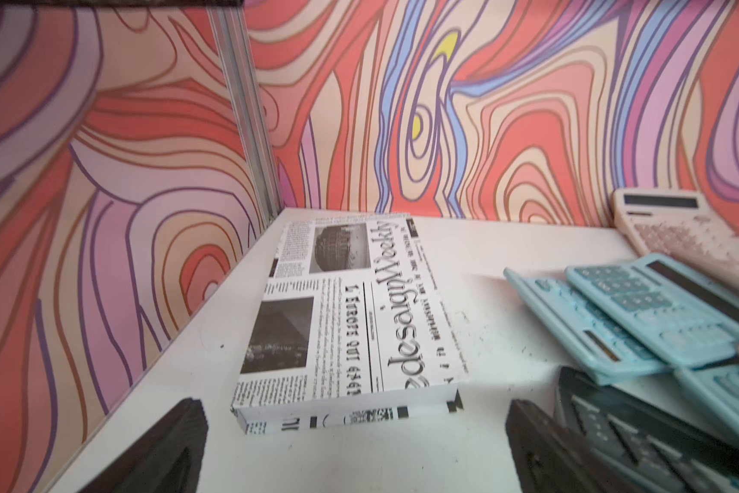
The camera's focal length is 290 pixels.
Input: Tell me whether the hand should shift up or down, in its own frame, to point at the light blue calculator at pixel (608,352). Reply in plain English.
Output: Move down.
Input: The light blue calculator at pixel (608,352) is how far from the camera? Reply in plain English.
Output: Maybe 24.4 centimeters.
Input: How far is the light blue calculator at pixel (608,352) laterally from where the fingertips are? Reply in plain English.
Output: Something like 20.1 centimeters to the right.
